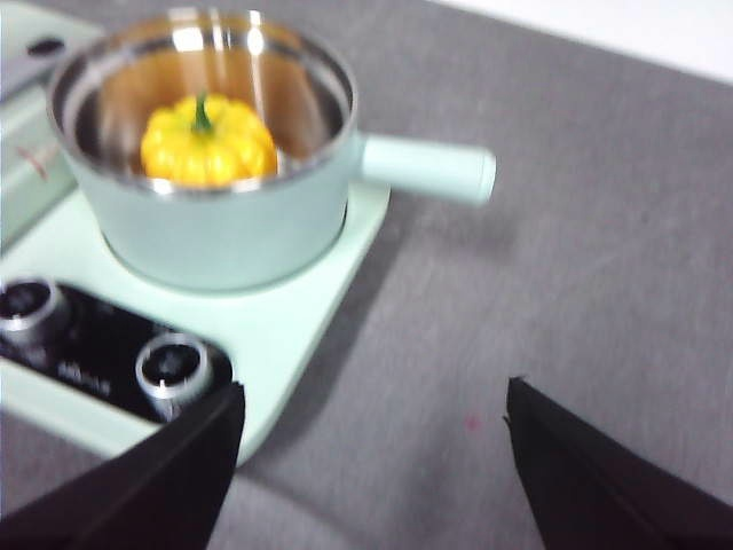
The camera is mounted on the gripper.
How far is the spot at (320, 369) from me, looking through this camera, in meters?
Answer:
0.337 m
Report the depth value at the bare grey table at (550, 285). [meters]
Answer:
0.398 m
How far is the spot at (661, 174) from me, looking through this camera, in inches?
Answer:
19.3 in
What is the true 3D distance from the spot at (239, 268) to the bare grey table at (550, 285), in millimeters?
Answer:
239 mm
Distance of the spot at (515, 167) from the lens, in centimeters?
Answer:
47.6 cm
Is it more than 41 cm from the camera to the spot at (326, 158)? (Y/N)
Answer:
N
